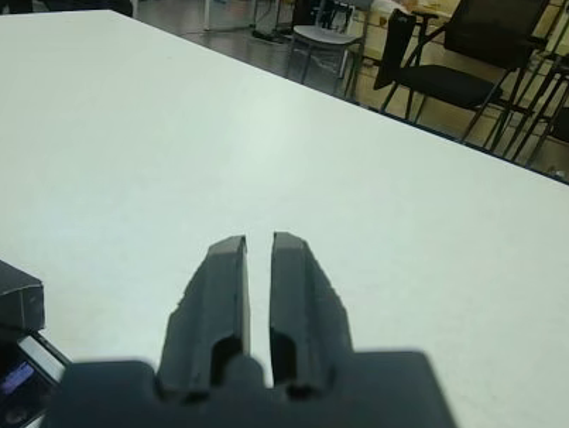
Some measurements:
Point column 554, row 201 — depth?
The depth is 46.0 centimeters.
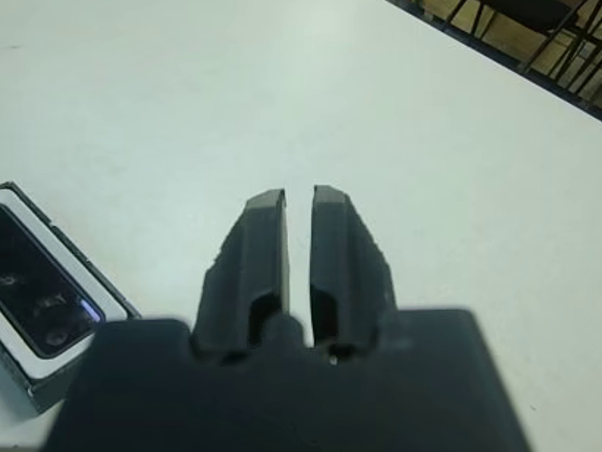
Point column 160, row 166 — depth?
The depth is 28.0 centimeters.
